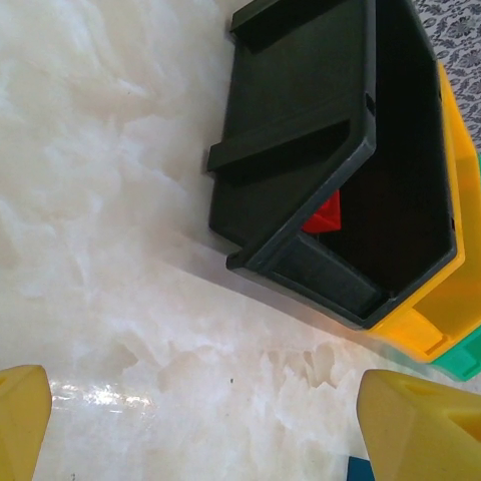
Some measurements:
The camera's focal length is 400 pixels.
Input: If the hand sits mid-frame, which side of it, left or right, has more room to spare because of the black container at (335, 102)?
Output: Left.
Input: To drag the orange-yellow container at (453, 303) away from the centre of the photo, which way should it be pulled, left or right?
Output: Right.
